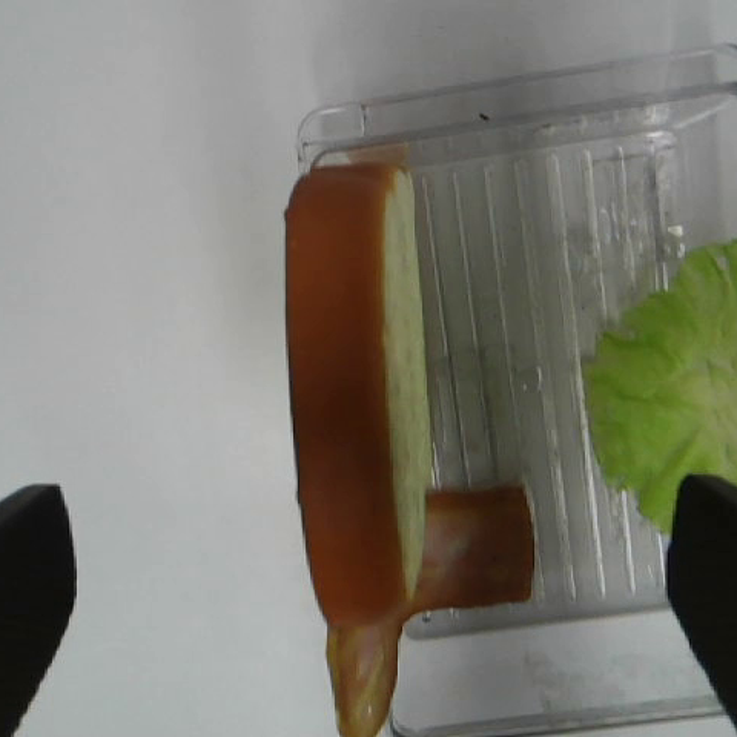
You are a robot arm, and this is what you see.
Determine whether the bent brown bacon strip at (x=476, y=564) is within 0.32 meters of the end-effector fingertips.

yes

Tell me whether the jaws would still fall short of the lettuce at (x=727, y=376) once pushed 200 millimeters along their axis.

no

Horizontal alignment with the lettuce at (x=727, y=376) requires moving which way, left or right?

right

